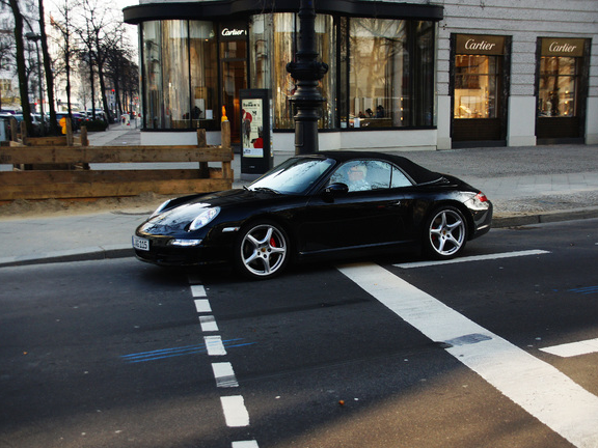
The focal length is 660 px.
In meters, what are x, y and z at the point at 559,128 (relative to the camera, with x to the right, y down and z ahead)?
(10.93, -4.03, 27.50)

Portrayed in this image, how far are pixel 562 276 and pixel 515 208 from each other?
4.45 metres

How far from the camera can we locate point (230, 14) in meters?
22.7

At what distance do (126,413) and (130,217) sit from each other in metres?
7.24

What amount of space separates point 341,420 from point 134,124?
62.1 m

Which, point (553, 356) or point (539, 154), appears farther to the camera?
point (539, 154)

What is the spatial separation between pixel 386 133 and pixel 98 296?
60.8ft

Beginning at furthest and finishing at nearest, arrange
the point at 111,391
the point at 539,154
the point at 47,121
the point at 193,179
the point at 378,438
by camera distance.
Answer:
the point at 47,121
the point at 539,154
the point at 193,179
the point at 111,391
the point at 378,438

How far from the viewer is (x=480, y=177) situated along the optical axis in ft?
52.3

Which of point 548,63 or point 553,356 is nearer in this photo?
point 553,356

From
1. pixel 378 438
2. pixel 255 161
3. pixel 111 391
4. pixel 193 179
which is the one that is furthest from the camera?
pixel 255 161

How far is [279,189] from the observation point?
762 centimetres

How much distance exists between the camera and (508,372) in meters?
4.44

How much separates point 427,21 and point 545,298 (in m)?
19.9

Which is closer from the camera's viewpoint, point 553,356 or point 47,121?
point 553,356

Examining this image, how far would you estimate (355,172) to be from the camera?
25.3 feet

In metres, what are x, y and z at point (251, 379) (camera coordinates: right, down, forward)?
(-0.32, 1.04, 4.38)

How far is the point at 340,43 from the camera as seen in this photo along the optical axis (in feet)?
74.5

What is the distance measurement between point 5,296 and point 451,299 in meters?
4.43

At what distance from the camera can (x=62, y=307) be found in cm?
618

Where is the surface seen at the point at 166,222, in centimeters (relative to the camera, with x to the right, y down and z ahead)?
(-144, -2, 714)

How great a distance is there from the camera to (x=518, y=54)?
25975 mm

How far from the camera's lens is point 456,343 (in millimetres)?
5022
